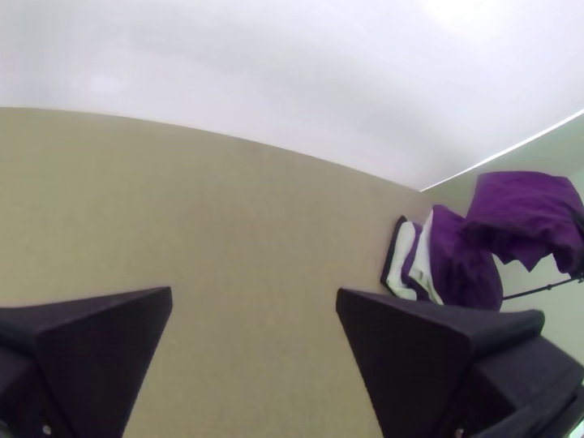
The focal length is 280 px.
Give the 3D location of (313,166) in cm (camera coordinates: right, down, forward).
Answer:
(4.0, -9.5, 50.2)

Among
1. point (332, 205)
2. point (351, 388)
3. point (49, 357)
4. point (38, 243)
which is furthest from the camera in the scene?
point (332, 205)

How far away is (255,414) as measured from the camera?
0.968 ft

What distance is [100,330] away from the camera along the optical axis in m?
0.054

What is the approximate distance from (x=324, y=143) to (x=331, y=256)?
334 millimetres

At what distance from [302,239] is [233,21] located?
1.135ft

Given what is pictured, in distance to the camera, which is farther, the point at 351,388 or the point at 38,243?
the point at 351,388

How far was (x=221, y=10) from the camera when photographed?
0.982 ft

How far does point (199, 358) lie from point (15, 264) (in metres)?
0.238

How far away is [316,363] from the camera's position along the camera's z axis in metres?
0.376

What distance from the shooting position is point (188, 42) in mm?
339

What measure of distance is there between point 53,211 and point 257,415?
0.355 metres

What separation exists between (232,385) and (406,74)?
0.600m

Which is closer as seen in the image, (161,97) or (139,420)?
(139,420)

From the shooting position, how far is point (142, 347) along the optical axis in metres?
0.075

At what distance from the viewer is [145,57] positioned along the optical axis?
0.338 m

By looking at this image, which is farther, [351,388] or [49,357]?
[351,388]

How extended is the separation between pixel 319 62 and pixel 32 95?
0.525m

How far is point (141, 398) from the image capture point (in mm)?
224

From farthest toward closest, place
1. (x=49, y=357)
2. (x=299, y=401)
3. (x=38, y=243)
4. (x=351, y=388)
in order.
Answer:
(x=351, y=388), (x=299, y=401), (x=38, y=243), (x=49, y=357)

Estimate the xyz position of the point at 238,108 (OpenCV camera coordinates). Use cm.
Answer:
(-9.7, -21.4, 50.2)

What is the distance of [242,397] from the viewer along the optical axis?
294mm

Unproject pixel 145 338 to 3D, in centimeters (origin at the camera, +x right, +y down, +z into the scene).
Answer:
(-4.8, 4.0, 7.8)
